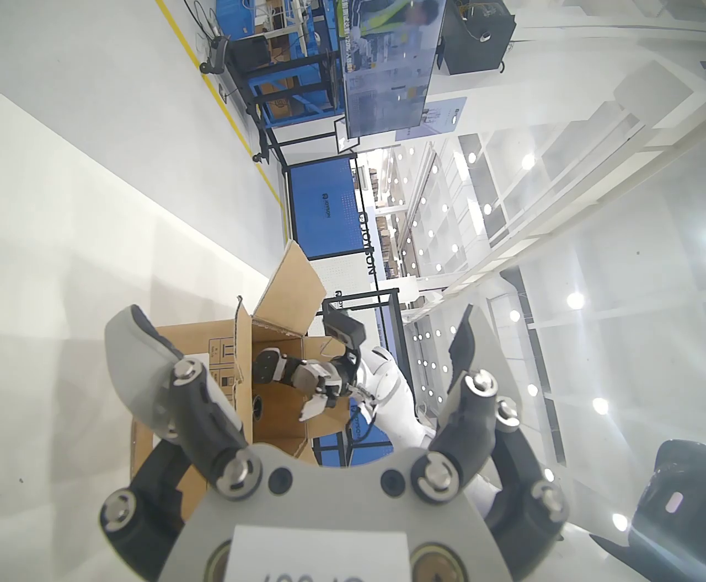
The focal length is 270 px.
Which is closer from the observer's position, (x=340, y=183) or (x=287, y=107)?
(x=287, y=107)

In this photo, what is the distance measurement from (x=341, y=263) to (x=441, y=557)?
3.48m

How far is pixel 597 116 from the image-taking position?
135.20 inches

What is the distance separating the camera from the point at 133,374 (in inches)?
3.15

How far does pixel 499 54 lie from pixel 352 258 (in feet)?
9.44

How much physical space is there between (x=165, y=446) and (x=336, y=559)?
2.54 inches

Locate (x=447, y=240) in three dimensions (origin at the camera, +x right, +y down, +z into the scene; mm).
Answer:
(2549, -1287, 6075)

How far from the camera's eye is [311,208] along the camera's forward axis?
12.062 feet

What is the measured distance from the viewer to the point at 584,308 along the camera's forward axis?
13.534ft

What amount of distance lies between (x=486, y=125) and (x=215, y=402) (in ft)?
15.54

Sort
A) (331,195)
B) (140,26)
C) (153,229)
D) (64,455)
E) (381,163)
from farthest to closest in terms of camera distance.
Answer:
1. (381,163)
2. (331,195)
3. (140,26)
4. (153,229)
5. (64,455)

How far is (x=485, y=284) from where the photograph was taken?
5.87 metres

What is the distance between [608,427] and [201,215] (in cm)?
611.2

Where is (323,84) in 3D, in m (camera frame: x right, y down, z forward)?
(-0.129, -1.950, 2.368)

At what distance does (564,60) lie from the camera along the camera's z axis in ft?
9.66

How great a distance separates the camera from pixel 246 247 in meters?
2.25

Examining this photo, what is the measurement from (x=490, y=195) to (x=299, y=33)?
445.2cm

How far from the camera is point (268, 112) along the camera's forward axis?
291.1 cm

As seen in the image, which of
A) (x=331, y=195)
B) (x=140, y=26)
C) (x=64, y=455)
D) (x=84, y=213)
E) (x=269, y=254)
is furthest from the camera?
(x=331, y=195)

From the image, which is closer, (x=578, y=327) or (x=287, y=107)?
(x=287, y=107)

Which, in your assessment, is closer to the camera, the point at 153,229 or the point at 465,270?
the point at 153,229

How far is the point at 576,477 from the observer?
4170mm

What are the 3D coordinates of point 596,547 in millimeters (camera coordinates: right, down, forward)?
(416, 404, 359)
